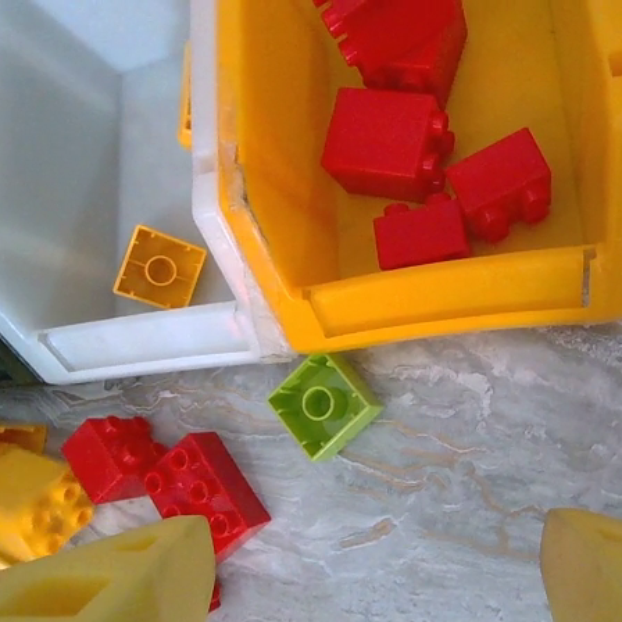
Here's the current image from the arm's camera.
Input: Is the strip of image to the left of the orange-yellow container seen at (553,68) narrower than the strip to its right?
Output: no
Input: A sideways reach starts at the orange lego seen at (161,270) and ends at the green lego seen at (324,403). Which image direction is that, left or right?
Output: right
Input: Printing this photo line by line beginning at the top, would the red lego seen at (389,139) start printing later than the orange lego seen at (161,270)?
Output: no
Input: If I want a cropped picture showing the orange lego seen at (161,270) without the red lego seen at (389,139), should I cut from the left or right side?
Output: right
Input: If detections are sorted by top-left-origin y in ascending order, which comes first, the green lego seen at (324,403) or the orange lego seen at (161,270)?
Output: the orange lego
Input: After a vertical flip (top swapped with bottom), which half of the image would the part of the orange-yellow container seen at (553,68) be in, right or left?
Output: right
